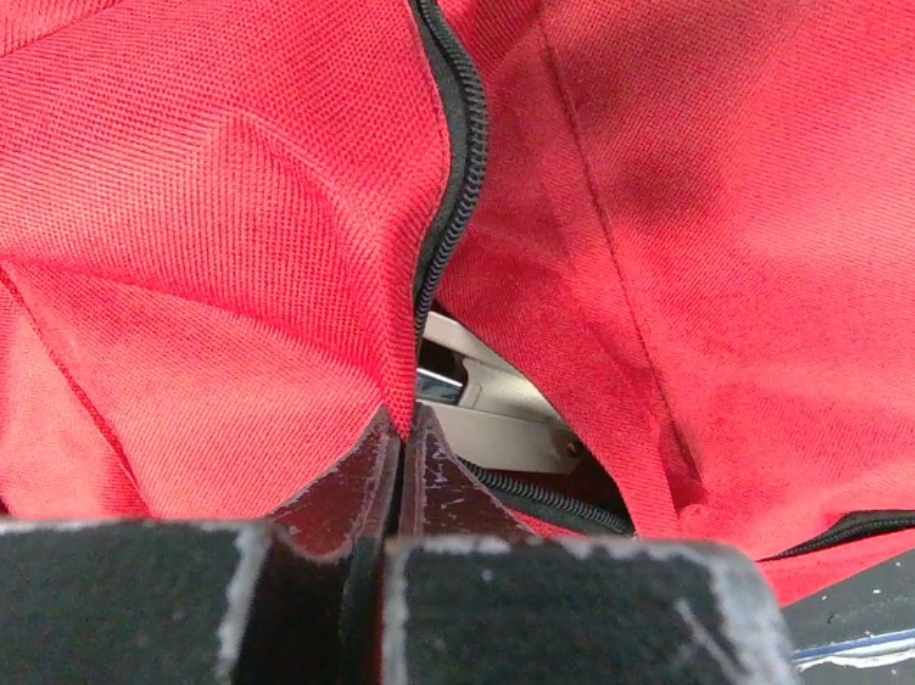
Input: What's the distance from the claw tips to the zipper near (872, 523)?
Output: Roughly 17.0 cm
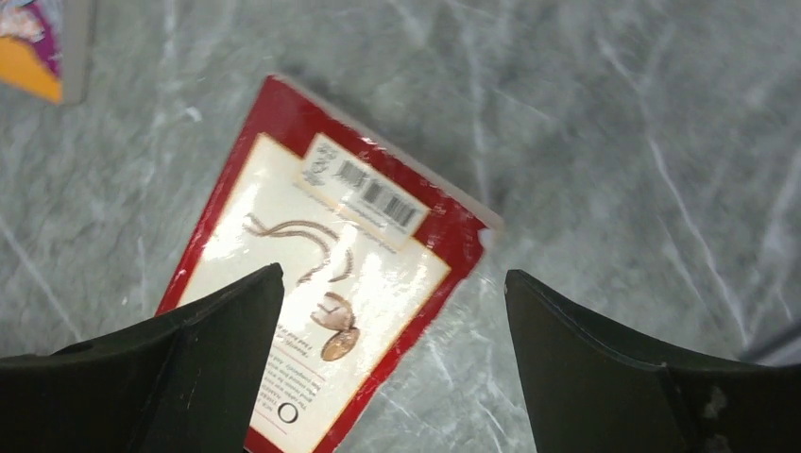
Input: What's the distance from the claw tips to the book near (326, 207)?
Output: Roughly 6.2 cm
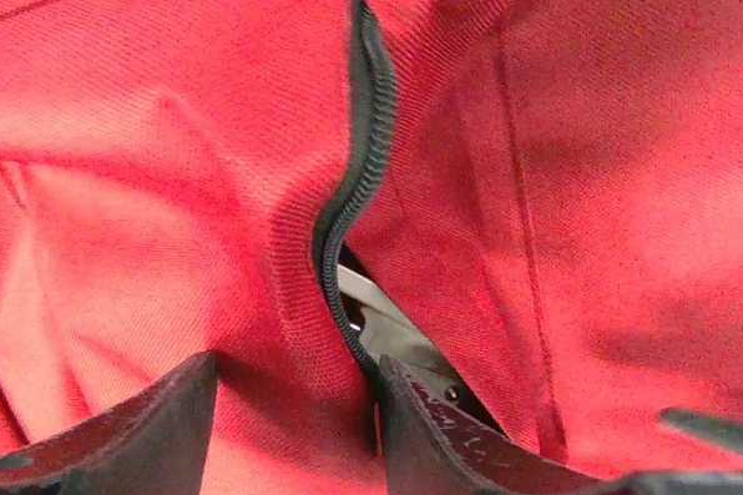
Input: What's the distance from the claw tips to the zipper?
Output: Roughly 7.4 cm
